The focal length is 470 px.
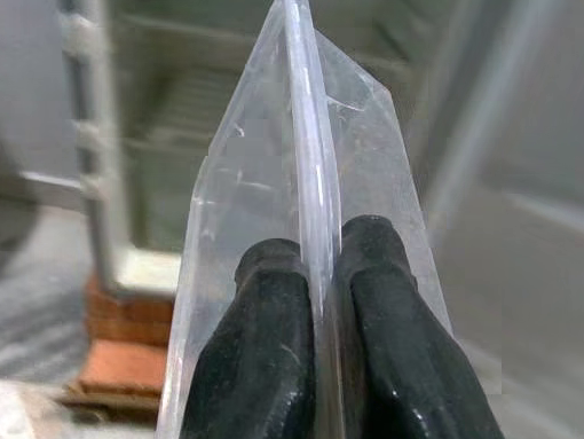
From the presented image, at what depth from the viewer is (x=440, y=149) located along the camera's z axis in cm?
47.5

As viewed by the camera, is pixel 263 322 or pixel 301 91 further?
pixel 301 91

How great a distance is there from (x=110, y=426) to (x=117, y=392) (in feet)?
0.210

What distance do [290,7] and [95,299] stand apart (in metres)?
0.740

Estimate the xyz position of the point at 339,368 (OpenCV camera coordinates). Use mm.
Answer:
(7, 23, 72)

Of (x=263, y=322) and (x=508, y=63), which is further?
(x=508, y=63)

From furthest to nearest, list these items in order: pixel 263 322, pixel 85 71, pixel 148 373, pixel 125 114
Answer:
pixel 148 373, pixel 125 114, pixel 85 71, pixel 263 322

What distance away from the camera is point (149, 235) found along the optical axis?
0.763 meters

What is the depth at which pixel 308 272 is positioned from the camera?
0.081m

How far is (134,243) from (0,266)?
1.434ft

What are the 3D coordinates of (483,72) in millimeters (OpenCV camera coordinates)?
(167, -128, 406)

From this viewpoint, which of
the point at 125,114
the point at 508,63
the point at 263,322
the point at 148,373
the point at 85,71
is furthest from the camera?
the point at 148,373

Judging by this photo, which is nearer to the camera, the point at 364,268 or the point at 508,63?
the point at 364,268

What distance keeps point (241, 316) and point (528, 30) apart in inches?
14.46

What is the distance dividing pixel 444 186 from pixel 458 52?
149 mm

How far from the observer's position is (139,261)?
2.459ft

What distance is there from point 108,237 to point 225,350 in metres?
0.654

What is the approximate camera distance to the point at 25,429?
2.459 ft

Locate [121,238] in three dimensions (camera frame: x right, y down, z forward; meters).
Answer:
(-0.269, 0.031, 0.718)

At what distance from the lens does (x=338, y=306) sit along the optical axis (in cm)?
7.5

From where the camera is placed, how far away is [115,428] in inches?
30.50

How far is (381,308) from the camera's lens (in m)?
0.065

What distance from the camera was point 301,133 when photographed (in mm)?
101
